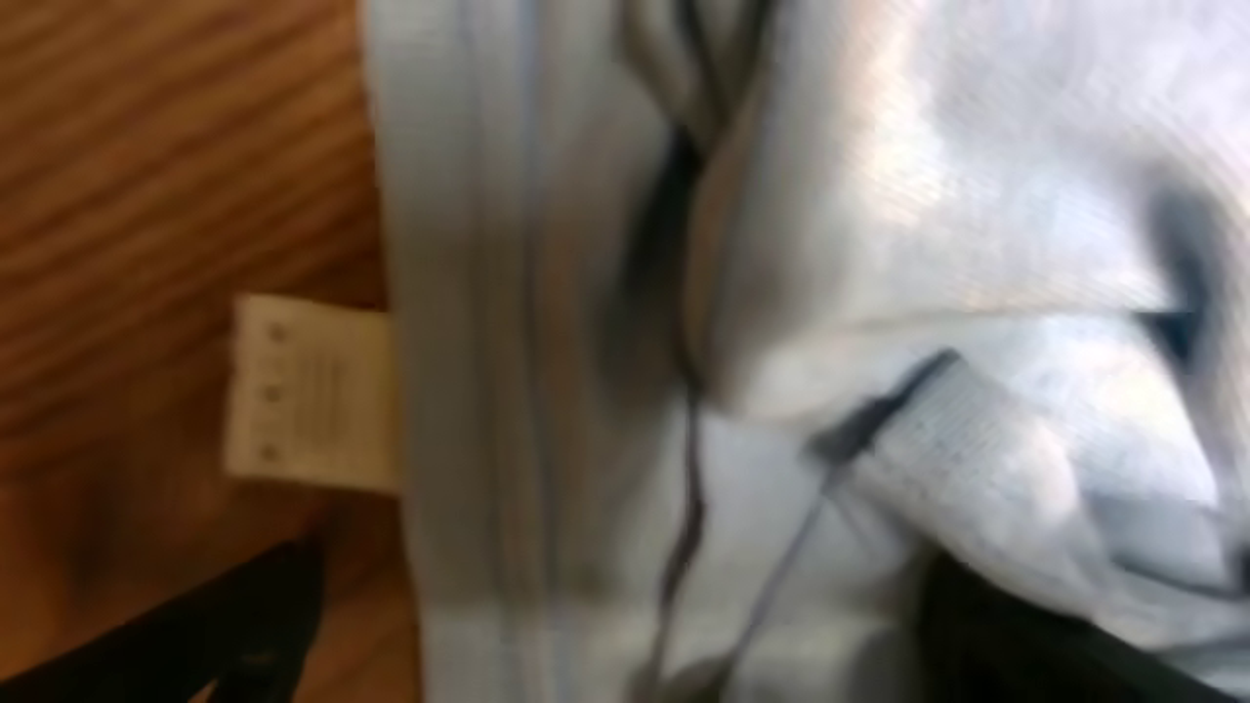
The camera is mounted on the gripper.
**Question:** Would a 4 centimeters slot accommodate the beige label widthwise? Reply YES or NO.
**Answer:** YES

